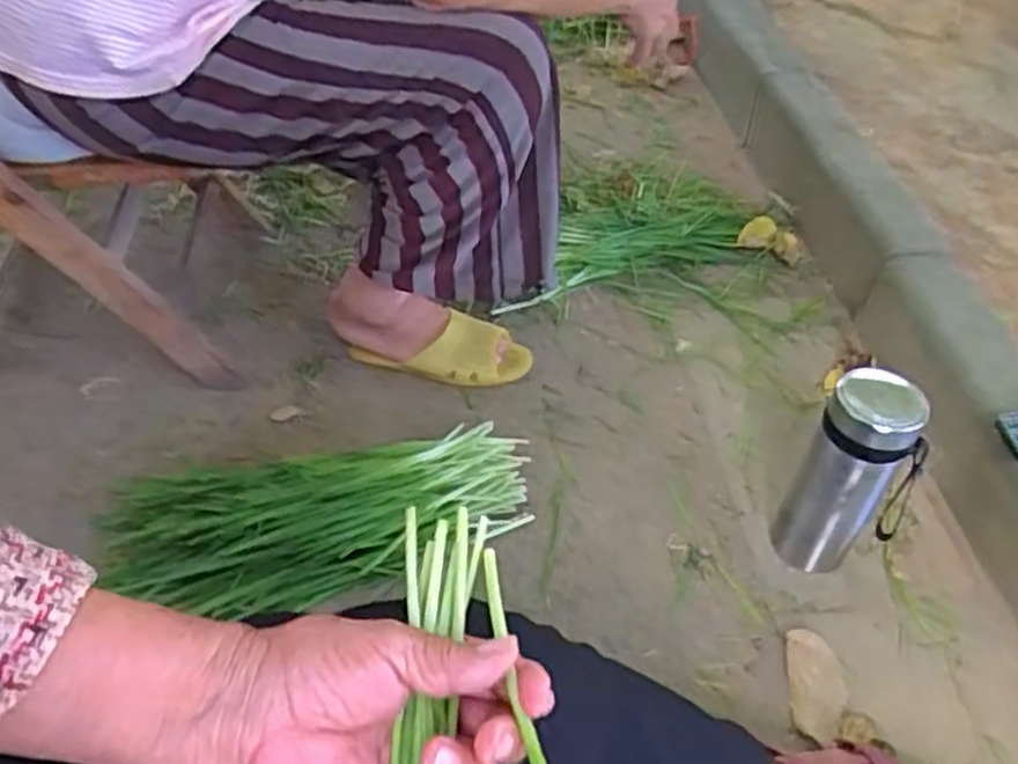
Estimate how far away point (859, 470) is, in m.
0.838
